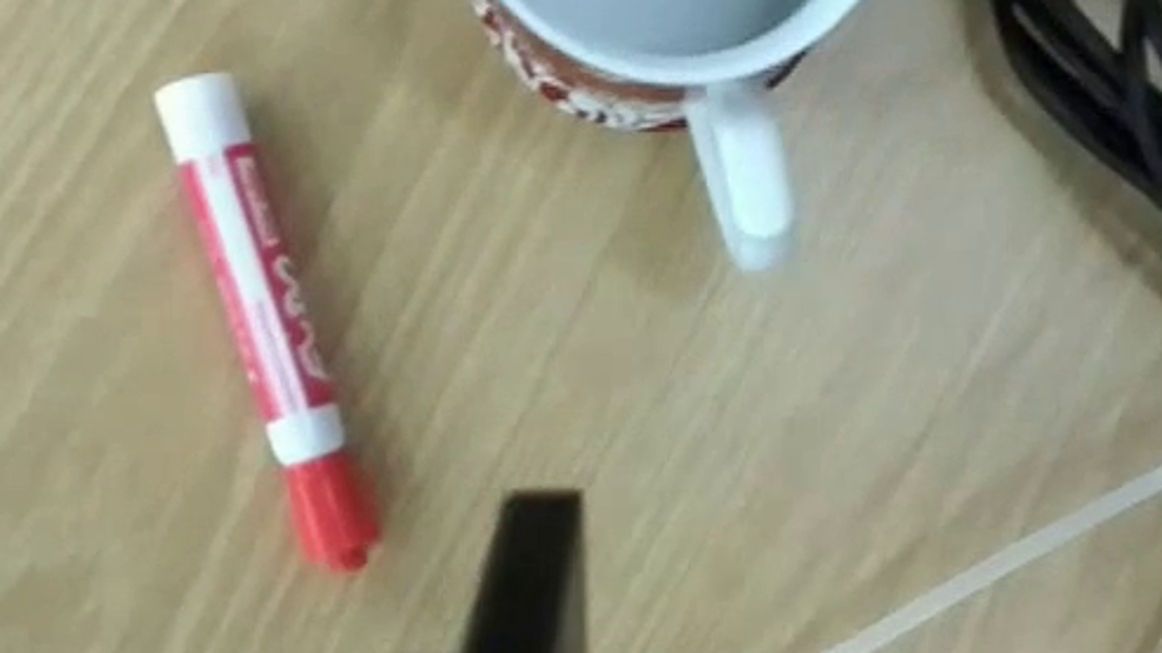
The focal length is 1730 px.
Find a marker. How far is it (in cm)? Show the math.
Location: (267, 321)
Opposite edges: (190, 78), (352, 569)
Size in the image = √((352 - 190)² + (569 - 78)²) = 517 px
Physical size ≈ 12.1 cm
Depth = focal length × physical size / size in the image = 1730 × 12.1 / 517 = 40.5 cm
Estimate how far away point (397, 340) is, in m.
0.426
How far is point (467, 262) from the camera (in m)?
0.427
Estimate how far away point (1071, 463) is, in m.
0.441
